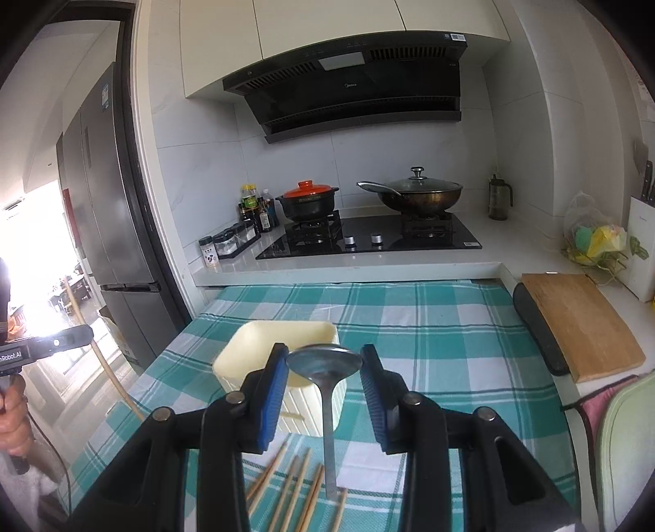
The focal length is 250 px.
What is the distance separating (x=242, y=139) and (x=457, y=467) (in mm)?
1466

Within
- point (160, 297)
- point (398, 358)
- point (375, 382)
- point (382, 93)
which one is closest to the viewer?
point (375, 382)

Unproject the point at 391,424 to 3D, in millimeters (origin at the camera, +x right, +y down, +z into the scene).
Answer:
(22, 46, 70)

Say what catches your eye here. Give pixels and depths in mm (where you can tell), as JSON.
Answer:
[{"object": "teal checked tablecloth", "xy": [430, 327], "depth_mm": 487}, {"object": "utensil holder", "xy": [262, 348], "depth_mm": 401}, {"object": "metal spoon", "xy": [326, 360], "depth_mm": 112}, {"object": "fridge", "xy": [107, 205]}, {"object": "wok", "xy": [414, 192], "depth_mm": 701}, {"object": "wooden cutting board", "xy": [581, 327]}]

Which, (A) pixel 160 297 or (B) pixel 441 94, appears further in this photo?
(A) pixel 160 297

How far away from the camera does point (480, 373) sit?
352 millimetres

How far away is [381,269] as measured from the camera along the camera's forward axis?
66.4 cm

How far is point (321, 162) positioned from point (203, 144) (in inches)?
22.22

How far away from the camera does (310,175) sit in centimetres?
116.0

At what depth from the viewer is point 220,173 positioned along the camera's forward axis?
100.9cm

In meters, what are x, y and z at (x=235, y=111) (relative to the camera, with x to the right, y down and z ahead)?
(-0.467, -0.911, 1.053)

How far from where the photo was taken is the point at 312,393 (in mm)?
271

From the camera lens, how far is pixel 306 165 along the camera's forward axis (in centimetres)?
113.6

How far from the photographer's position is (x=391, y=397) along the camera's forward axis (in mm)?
79

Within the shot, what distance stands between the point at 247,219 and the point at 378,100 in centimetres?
80.6

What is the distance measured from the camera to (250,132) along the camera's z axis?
110.8 centimetres

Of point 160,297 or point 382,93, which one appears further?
point 160,297

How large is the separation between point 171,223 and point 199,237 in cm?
16.2
